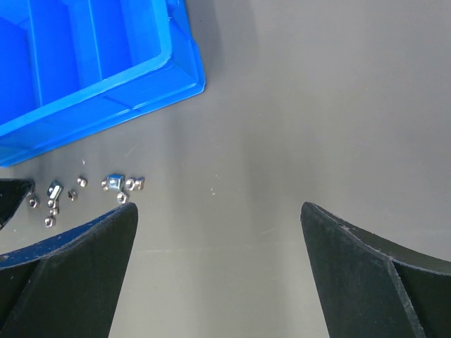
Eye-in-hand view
**Please report the left/right offset of the blue tray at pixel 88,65 from the gripper.**
Left by 170 mm

**Which direction, left or right, aligns the end effector with the hex nut at pixel 33,202?**
Left

**Looking down the gripper's axis, how far ahead of the tips is the hex nut at pixel 33,202?**
About 129 mm

